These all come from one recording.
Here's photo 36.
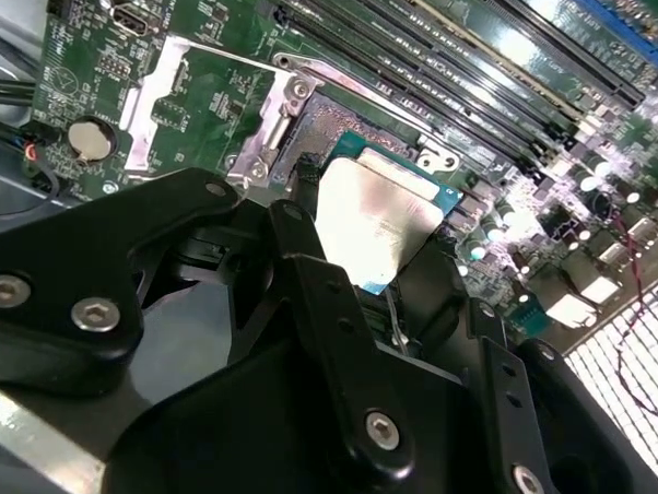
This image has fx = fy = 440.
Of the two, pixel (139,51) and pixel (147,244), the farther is pixel (139,51).
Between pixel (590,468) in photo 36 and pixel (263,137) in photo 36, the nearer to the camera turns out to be pixel (590,468) in photo 36.
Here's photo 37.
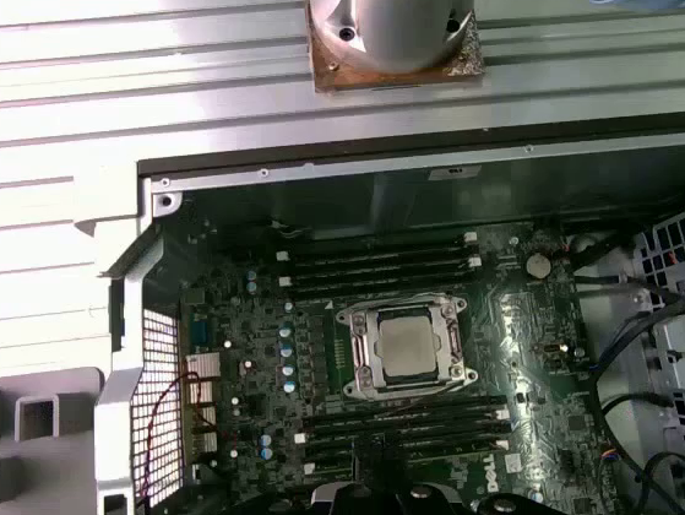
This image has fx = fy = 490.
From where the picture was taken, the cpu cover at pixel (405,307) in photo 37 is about 37.7 cm away.
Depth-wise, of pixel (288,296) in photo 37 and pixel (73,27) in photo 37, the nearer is pixel (73,27) in photo 37.
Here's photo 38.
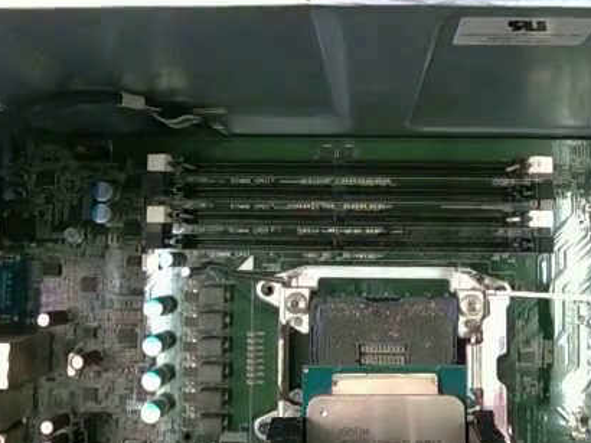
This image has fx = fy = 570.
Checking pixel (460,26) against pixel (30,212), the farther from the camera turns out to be pixel (30,212).
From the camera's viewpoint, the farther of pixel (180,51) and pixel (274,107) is pixel (274,107).
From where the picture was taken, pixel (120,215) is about 24.6 cm away.
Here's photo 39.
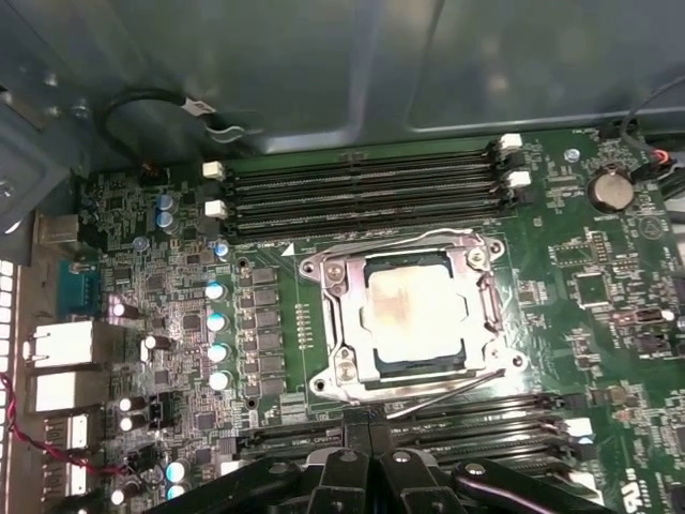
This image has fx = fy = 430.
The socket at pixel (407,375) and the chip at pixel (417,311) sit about 3.0 cm from each other.
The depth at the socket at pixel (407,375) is 19.3 cm.
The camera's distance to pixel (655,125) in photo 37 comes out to 25.4 cm.
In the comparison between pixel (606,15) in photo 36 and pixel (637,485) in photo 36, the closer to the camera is pixel (637,485) in photo 36.
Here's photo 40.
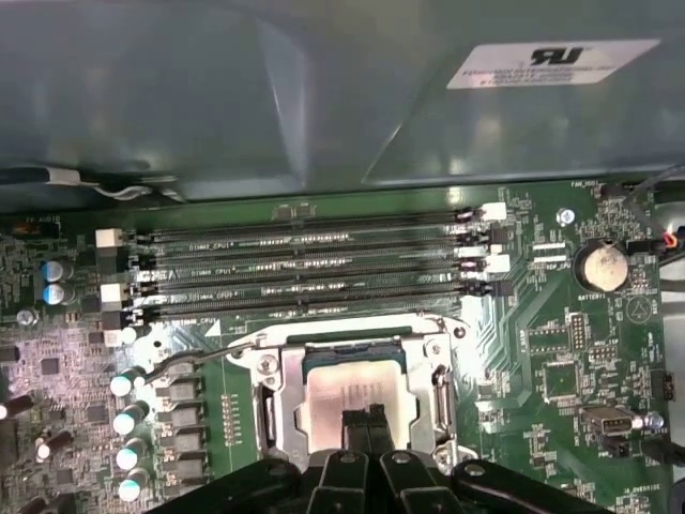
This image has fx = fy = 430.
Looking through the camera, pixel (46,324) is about 17.0 cm away.
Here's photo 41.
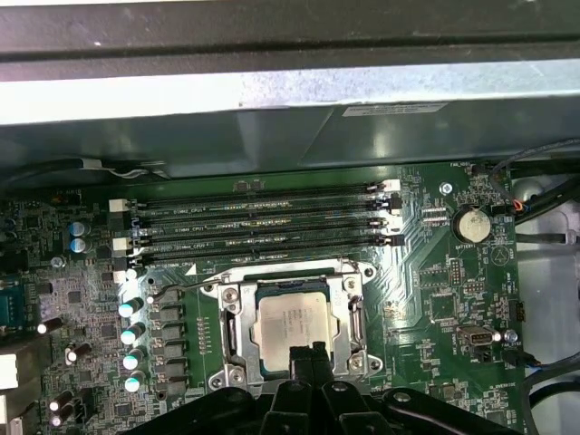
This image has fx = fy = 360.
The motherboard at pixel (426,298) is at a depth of 21.8 cm.
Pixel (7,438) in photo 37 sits 36.1 cm from the camera.
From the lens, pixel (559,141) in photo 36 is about 19.7 cm away.
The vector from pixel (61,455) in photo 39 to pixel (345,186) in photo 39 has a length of 16.5 cm.
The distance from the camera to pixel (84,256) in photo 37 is 37.5 cm.
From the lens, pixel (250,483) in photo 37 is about 34.8 cm away.
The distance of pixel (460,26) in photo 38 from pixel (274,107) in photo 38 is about 9.1 cm.
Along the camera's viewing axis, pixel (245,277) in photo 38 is 23.8 cm out.
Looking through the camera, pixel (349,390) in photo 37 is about 36.4 cm away.
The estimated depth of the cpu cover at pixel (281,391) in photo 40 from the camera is 17.1 cm.
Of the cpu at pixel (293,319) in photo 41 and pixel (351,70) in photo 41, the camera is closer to pixel (351,70) in photo 41.
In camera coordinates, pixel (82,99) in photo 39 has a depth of 16.4 cm.
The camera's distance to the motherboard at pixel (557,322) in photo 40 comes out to 18.7 cm.
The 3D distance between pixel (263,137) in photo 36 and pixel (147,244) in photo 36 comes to 13.9 cm.
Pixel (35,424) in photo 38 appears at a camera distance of 24.5 cm.
